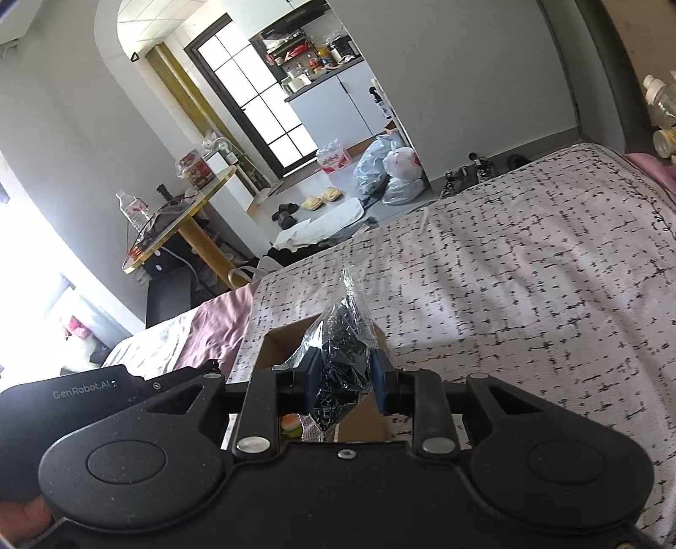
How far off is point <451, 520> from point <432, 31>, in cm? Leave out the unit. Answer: 146
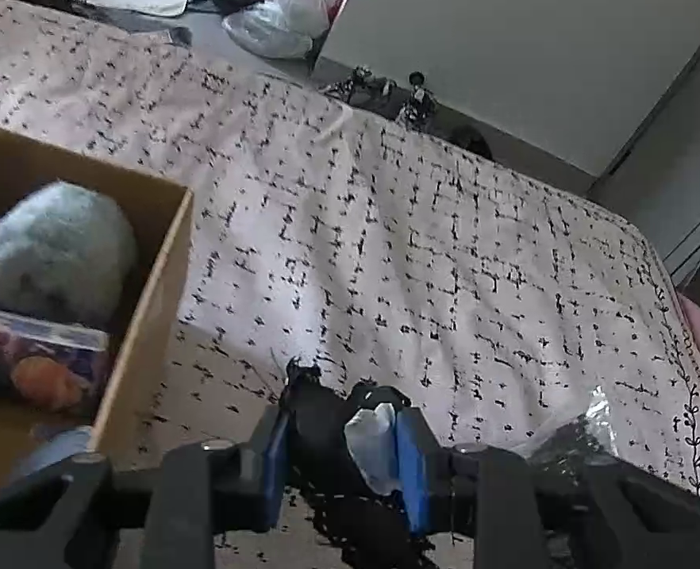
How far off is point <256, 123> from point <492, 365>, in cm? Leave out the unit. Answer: 29
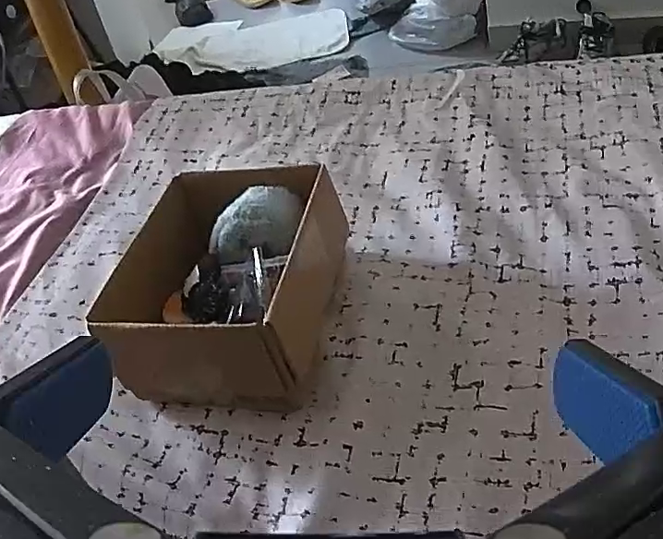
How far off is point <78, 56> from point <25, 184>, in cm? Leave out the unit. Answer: 49
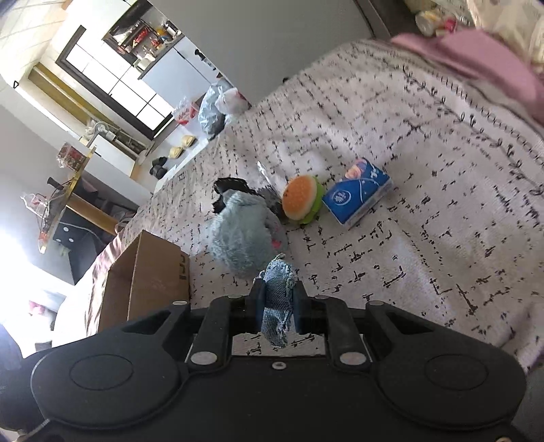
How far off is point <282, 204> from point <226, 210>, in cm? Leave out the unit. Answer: 7
